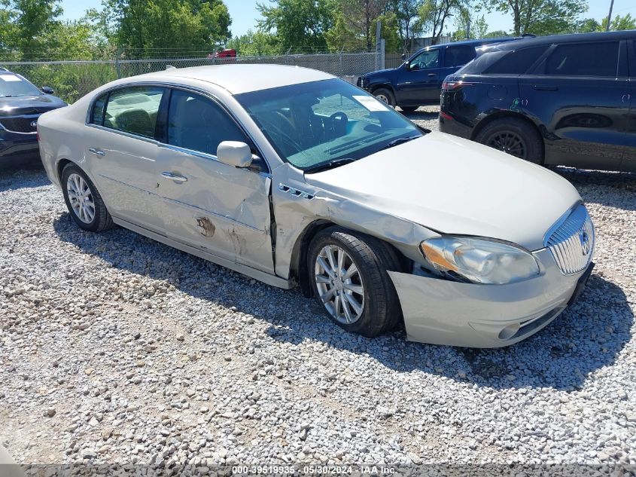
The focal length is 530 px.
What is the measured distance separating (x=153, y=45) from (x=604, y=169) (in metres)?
39.7

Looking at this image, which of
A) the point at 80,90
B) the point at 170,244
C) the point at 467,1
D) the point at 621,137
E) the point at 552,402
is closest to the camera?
the point at 552,402

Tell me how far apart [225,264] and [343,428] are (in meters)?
1.82

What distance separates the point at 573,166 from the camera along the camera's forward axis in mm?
6188

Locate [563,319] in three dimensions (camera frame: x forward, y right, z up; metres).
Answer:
(3.55, 1.63, -0.54)

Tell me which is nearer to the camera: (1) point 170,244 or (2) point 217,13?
(1) point 170,244

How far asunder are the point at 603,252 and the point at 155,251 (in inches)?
159

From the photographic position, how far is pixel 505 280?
9.66ft

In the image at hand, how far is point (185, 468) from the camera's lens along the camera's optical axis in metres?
2.54

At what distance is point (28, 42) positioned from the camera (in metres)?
24.0

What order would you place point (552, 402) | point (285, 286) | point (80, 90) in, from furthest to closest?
1. point (80, 90)
2. point (285, 286)
3. point (552, 402)

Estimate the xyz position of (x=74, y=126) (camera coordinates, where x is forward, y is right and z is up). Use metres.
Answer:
(5.23, -2.38, 1.09)

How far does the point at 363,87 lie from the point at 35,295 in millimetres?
11107

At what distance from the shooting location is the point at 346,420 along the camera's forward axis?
2762mm

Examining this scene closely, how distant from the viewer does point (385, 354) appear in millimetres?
3287

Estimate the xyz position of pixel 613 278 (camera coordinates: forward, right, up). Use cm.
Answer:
(410, 227, -31)

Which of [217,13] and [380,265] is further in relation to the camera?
[217,13]

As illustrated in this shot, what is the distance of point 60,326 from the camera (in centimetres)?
389

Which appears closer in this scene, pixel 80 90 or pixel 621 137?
pixel 621 137

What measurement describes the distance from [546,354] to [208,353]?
2.09 m

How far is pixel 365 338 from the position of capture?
11.3 feet

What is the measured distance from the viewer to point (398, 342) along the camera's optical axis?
3.41 meters

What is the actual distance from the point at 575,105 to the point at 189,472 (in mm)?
5583
